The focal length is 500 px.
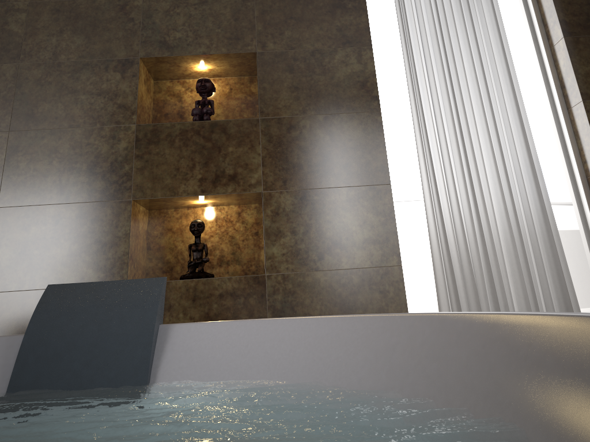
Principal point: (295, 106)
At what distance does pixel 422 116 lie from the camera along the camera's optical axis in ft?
7.69

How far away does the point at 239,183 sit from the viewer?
2.27 m

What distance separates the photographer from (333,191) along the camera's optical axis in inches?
89.2

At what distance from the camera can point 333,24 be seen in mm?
2582

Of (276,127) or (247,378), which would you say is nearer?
(247,378)

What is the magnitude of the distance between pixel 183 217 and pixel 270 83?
80cm

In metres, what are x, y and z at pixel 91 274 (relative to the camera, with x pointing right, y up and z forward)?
(-0.86, -0.72, 2.12)

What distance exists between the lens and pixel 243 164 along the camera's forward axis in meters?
2.30

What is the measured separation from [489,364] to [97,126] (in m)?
2.06

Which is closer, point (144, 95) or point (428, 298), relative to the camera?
point (144, 95)

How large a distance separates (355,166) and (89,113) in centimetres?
129

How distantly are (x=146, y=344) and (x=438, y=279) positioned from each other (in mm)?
1295

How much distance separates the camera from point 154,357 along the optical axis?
4.02 ft

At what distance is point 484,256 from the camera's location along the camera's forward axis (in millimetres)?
2113

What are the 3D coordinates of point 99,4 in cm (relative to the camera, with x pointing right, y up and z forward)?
(-102, 53, 260)

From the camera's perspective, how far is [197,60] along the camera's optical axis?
101 inches

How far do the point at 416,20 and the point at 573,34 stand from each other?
820 millimetres

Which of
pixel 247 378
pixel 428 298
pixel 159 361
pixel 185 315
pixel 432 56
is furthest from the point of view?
pixel 428 298

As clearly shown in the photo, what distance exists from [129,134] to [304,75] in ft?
2.90

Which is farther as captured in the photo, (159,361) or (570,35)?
(570,35)

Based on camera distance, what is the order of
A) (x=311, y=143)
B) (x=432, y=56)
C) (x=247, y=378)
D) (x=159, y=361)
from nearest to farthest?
1. (x=247, y=378)
2. (x=159, y=361)
3. (x=311, y=143)
4. (x=432, y=56)

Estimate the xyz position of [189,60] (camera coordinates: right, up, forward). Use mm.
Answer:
(-539, 238, 2552)

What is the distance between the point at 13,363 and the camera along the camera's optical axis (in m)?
1.22
